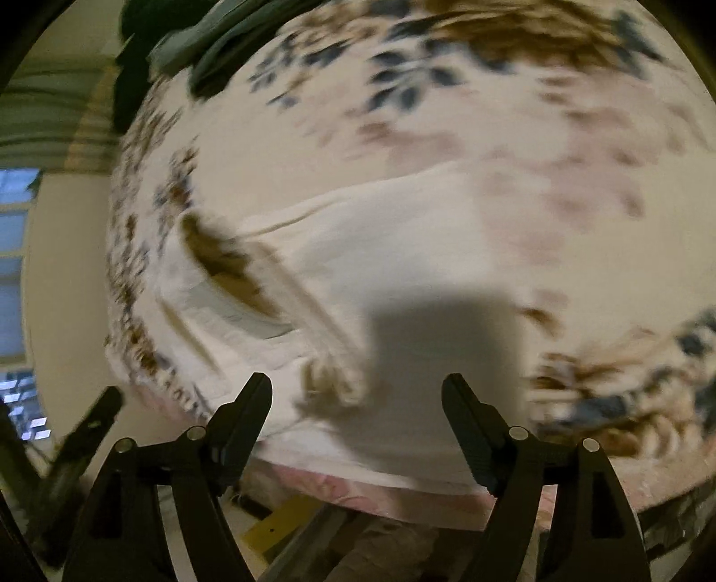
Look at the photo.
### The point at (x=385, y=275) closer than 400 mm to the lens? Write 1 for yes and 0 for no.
1

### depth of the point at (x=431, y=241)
154 mm

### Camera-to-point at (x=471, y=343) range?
149 mm

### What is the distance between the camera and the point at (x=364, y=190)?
172 mm

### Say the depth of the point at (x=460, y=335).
152 mm

